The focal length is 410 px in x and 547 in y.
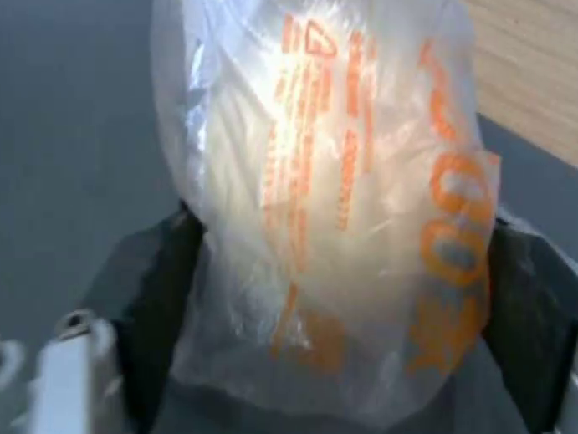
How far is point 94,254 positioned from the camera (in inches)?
4.81

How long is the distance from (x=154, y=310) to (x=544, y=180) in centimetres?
15.7

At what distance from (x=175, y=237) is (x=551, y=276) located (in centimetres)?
8.7

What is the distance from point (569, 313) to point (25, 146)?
157mm

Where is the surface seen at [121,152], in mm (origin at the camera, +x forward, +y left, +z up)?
(140, 57, 16)

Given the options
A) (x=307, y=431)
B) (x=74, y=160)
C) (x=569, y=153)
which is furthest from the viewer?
(x=569, y=153)

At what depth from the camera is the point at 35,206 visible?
0.414 ft

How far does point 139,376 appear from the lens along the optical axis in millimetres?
81

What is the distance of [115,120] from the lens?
0.479ft

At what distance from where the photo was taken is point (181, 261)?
0.102m

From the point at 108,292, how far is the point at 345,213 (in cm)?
5.1

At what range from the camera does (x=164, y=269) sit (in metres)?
0.093

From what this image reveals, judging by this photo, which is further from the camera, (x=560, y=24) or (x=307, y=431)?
(x=560, y=24)

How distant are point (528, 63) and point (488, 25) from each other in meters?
0.026

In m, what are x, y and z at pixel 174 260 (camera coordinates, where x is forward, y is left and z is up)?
(0.098, 0.027, -0.008)

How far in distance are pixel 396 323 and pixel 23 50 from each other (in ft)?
0.512

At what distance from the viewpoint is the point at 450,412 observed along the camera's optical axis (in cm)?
11.5

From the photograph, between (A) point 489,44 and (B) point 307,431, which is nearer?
(B) point 307,431

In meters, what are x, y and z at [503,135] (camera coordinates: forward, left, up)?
(0.175, -0.093, 0.027)

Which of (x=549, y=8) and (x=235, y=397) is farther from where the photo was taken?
(x=549, y=8)

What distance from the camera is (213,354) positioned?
0.333 ft

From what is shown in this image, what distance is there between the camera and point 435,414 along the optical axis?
0.377 feet

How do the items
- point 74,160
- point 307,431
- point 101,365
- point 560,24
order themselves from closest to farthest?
point 101,365
point 307,431
point 74,160
point 560,24
